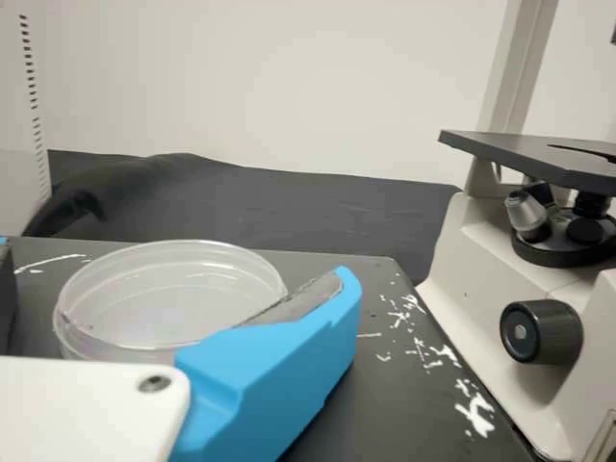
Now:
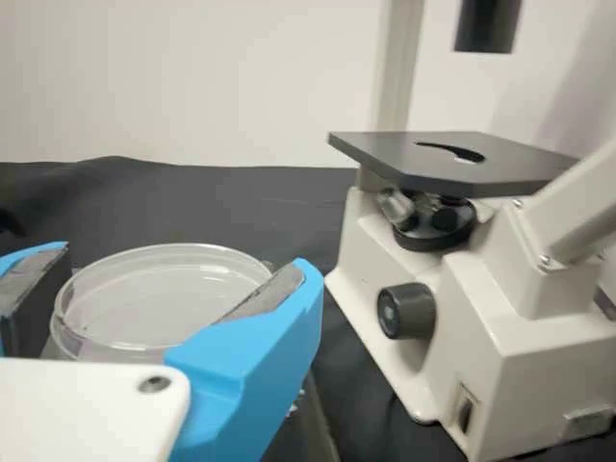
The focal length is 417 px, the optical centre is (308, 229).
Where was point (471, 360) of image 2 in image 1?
out of view
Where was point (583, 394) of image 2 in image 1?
out of view
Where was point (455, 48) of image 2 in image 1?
[611, 39]
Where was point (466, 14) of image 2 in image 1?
out of view
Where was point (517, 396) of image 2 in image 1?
out of view
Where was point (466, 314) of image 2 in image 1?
out of view
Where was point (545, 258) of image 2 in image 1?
out of view
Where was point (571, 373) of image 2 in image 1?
out of view
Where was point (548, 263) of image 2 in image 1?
out of view
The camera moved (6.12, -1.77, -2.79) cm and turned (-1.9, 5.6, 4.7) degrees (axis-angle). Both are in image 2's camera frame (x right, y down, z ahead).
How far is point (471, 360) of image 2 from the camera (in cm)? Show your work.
Same point in image 1: out of view, so can't triangulate
Depth by eye ~ 29.9 cm
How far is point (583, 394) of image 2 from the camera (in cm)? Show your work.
Same point in image 1: out of view, so can't triangulate
Depth by eye ~ 30.4 cm
